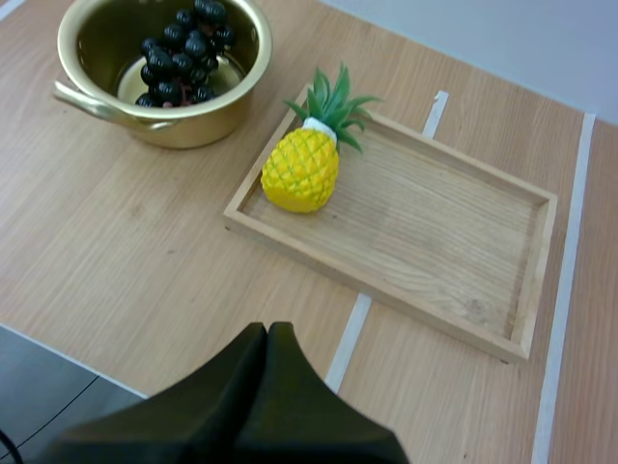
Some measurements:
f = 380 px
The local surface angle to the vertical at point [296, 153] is 77°.
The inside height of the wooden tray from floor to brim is 1.6 cm.
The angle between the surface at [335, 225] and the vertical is 90°.
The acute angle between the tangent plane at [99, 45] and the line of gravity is 6°.
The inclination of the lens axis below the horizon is 66°.
